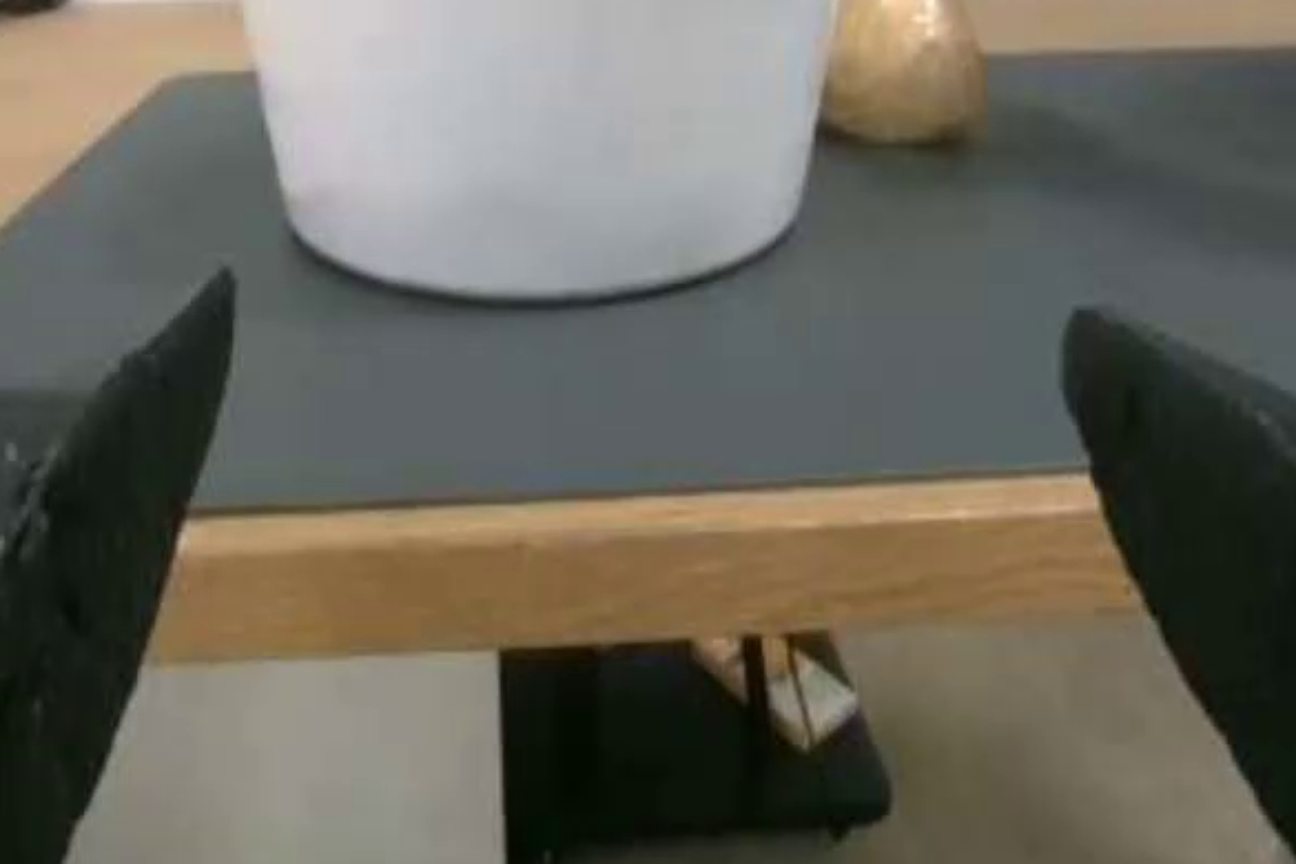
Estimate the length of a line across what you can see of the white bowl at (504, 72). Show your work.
True size ~ 18.1 cm
Edge pixels: (260, 72), (823, 72)
Size in the image = 823 - 260 = 563 px
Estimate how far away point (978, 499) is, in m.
0.259
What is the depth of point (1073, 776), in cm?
132.4
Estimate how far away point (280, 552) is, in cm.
24.9
